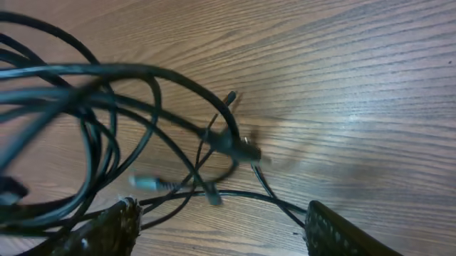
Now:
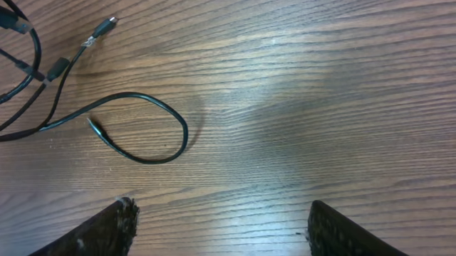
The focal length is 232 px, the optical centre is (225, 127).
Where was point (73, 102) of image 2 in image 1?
[185, 141]
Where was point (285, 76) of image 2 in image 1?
[397, 163]
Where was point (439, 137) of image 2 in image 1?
out of view
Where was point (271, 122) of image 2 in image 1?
[373, 205]
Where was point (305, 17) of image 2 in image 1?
[430, 110]
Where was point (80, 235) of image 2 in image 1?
on the gripper
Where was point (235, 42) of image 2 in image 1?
[347, 120]
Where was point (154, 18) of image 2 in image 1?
[272, 87]
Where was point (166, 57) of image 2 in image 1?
[276, 120]
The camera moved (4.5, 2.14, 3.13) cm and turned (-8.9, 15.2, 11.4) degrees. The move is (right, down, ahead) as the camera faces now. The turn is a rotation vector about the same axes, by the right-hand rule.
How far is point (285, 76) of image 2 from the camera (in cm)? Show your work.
Same point in image 1: (397, 163)
Lens distortion: small
Corrected for the turn = (397, 163) rotated by (8.9, -15.2, -11.4) degrees = (316, 100)
Parallax in x = 316 - 285 = 31 px
Pixels from centre = 316 - 225 = 91 px
Depth = (focal length × move right - pixels from centre × move ahead) / parallax = (232 × 4.5 - 91 × 3.13) / 31 = (1044 - 284.83) / 31 = 759.17 / 31 = 24.5 cm
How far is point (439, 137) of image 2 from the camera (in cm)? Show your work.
Same point in image 1: out of view, so can't triangulate
Estimated depth ≈ 21.4 cm
